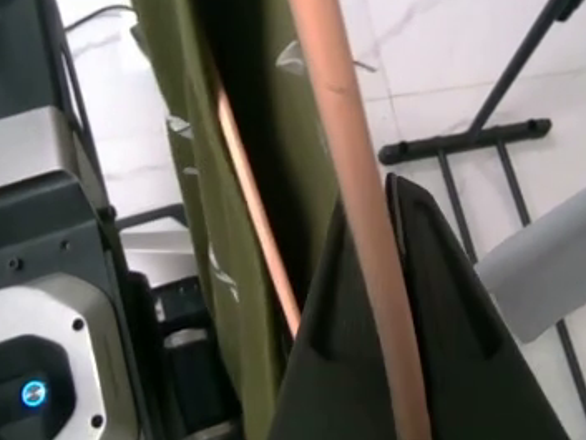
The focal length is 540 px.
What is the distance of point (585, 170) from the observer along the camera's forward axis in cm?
118.0

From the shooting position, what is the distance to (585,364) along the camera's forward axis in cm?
105.6

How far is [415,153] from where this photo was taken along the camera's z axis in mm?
1172

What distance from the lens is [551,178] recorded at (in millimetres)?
1176

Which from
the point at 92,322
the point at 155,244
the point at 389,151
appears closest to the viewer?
the point at 92,322

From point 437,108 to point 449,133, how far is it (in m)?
0.067

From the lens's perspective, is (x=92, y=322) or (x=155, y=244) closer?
(x=92, y=322)

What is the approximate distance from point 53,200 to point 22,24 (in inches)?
5.41

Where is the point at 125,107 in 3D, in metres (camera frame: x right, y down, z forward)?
(-0.375, -0.256, 1.235)

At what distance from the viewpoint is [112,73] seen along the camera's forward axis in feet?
4.127

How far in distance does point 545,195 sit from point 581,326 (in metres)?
0.296

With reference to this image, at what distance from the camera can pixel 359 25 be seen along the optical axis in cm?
128.3

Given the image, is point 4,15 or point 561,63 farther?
point 561,63

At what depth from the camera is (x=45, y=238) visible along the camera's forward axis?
386mm

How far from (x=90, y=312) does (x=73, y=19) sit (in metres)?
1.139

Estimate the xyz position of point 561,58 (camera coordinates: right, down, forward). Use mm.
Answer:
(665, -399, 1258)

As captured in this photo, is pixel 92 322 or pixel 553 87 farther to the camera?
pixel 553 87

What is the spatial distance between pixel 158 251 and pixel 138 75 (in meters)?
0.552

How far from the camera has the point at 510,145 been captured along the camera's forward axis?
1200mm

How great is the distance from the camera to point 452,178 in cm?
117.4

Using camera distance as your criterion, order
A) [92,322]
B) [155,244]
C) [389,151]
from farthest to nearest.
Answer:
[389,151], [155,244], [92,322]

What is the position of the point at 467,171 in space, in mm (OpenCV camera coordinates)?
(396, -110, 1182)

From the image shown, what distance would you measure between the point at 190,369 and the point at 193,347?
3.4 cm
